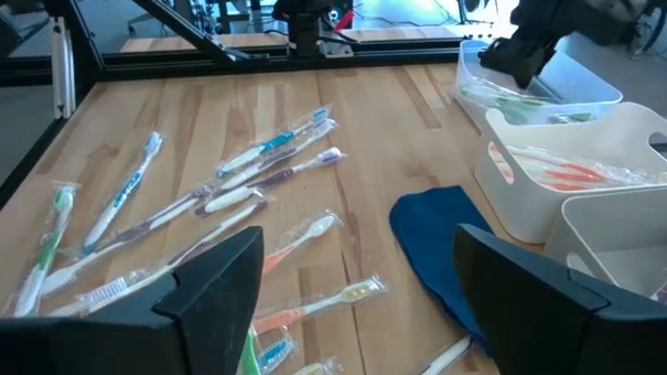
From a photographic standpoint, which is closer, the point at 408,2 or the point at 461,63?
the point at 461,63

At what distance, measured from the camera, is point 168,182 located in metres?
0.424

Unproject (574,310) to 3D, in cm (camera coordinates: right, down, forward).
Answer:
(4.2, 2.1, 6.2)

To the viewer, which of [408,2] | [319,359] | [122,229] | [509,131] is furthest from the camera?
[408,2]

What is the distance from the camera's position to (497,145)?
0.365m

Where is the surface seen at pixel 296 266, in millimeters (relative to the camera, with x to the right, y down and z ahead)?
(-36, 74, 342)

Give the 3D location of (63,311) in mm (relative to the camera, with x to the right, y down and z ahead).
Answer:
(-228, 105, 302)

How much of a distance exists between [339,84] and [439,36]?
10.50 inches

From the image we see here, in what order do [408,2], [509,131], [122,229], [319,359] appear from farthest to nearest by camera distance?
[408,2] > [509,131] > [122,229] > [319,359]

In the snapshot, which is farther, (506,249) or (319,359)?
(319,359)

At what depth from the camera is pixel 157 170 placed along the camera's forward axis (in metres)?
0.439

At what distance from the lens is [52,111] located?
534 millimetres

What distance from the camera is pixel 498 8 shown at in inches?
127.72

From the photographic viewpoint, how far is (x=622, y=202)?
1.012ft

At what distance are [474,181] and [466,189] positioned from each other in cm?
1.9

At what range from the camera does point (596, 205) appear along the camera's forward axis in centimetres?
30.5

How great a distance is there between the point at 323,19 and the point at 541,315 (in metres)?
0.635

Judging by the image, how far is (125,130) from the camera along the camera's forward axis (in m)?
0.501

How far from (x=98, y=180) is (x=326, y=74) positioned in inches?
15.22

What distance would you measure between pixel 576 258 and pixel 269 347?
0.807 ft

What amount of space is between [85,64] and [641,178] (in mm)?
768

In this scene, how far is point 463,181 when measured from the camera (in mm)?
430

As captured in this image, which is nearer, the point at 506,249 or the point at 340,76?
the point at 506,249
